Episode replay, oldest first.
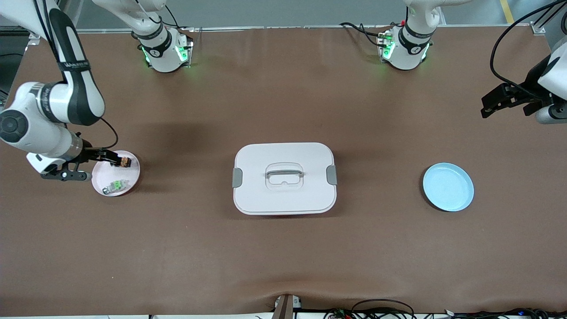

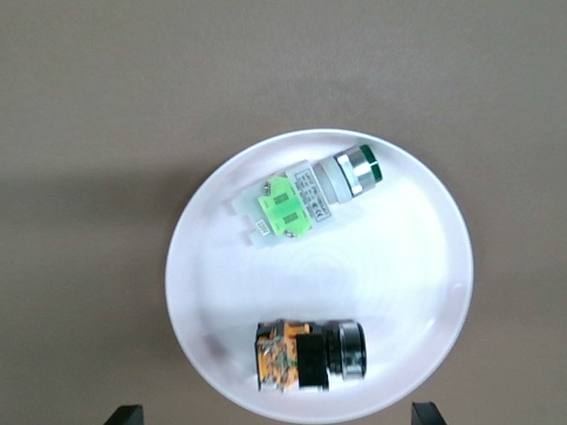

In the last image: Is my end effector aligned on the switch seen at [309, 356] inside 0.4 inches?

no

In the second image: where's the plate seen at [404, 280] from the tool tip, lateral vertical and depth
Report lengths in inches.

Relative to the jaws and in their own frame, the plate seen at [404, 280] is 2.9 inches to the right, 0.9 inches up and 5.2 inches forward.

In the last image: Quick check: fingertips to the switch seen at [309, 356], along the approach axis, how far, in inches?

The remaining forward travel before the fingers are even with the switch seen at [309, 356] is 4.1 inches.

